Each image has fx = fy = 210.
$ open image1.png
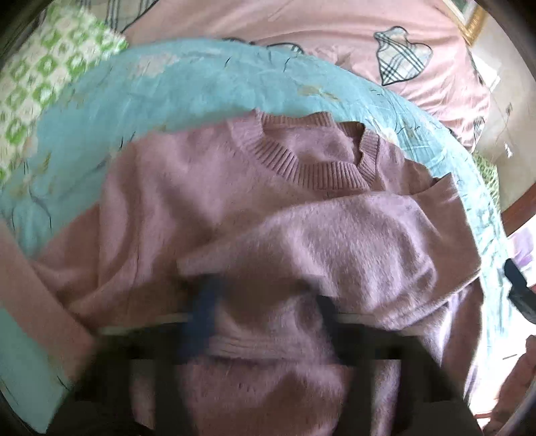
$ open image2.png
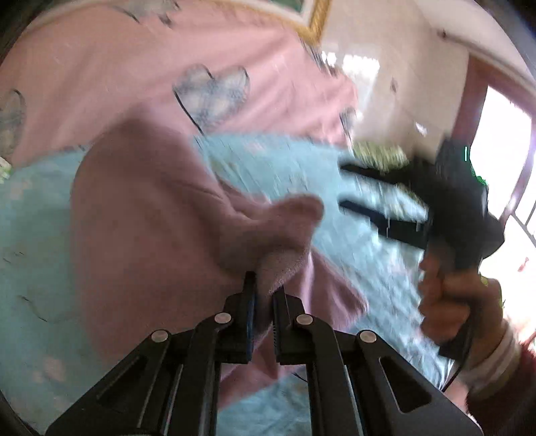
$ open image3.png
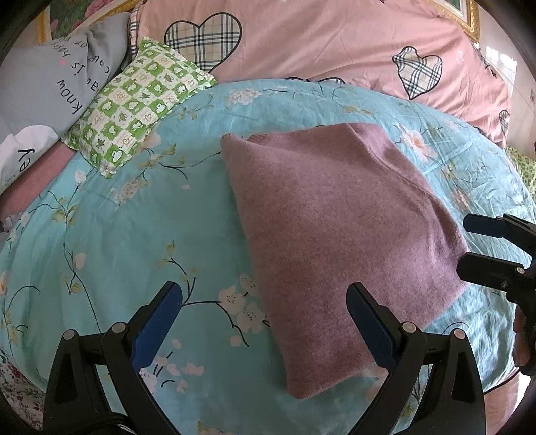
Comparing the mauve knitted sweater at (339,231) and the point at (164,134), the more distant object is the point at (164,134).
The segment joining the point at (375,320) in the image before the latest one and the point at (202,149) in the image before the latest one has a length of 44.9 cm.
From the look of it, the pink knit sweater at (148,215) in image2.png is 14.6 cm from the camera.
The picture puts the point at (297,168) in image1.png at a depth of 19.0 cm.
